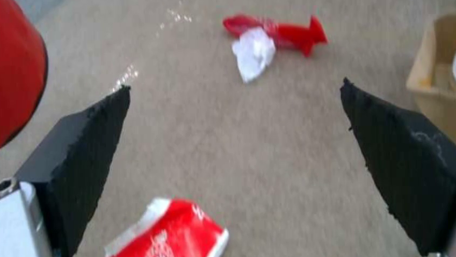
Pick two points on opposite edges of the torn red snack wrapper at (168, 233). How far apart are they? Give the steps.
True size ≈ 13.2 cm
Opposite edges: (111, 242), (219, 226)
Size in the image = √((219 − 111)² + (242 − 226)²) = 109 px
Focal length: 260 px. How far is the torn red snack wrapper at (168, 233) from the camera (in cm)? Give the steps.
Distance = focal length × true size ÷ size in the image = 260 × 13.2 ÷ 109 = 31.5 cm
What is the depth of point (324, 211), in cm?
33.5
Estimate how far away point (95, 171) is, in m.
0.093
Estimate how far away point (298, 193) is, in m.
0.356
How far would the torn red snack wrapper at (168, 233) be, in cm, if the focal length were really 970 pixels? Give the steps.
Distance = focal length × true size ÷ size in the image = 970 × 13.2 ÷ 109 = 117.5 cm
